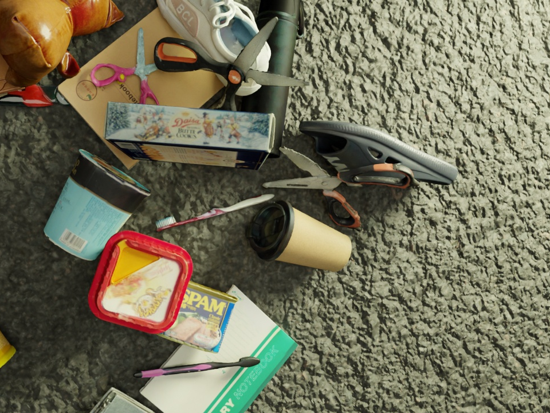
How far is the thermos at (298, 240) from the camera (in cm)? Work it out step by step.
Opposite edges: (253, 217), (343, 267)
True size across the line of sight ≈ 15.4 cm
Size in pixels = √((343 − 253)² + (267 − 217)²) = 103 px
Focal length ≈ 530 px
Depth = focal length × true size ÷ size in pixels = 530 × 15.4 ÷ 103 = 79.2 cm
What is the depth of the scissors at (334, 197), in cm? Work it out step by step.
Opposite edges: (281, 151), (413, 171)
True size across the line of sight ≈ 19.6 cm
Size in pixels = √((413 − 281)² + (171 − 151)²) = 134 px
Depth = focal length × true size ÷ size in pixels = 530 × 19.6 ÷ 134 = 77.5 cm
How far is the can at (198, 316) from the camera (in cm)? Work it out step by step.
Opposite edges: (210, 288), (188, 345)
True size across the line of sight ≈ 8.8 cm
Size in pixels = √((210 − 188)² + (345 − 288)²) = 61 px
Depth = focal length × true size ÷ size in pixels = 530 × 8.8 ÷ 61 = 76.5 cm
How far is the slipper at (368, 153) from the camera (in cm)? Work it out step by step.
Opposite edges: (315, 145), (458, 174)
True size across the line of sight ≈ 22.2 cm
Size in pixels = √((458 − 315)² + (174 − 145)²) = 146 px
Depth = focal length × true size ÷ size in pixels = 530 × 22.2 ÷ 146 = 80.6 cm
